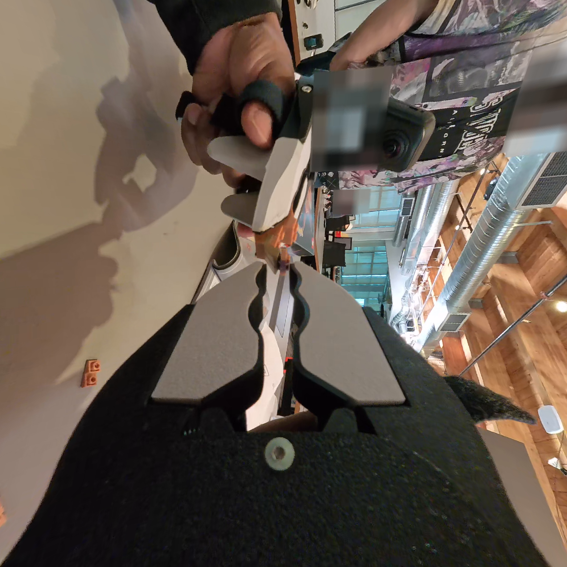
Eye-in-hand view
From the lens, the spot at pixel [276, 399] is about 58.0cm away.
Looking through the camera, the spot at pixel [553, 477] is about 309.2cm away.
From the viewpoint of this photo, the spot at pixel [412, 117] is 18.4cm away.
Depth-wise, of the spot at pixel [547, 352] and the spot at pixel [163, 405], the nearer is the spot at pixel [163, 405].
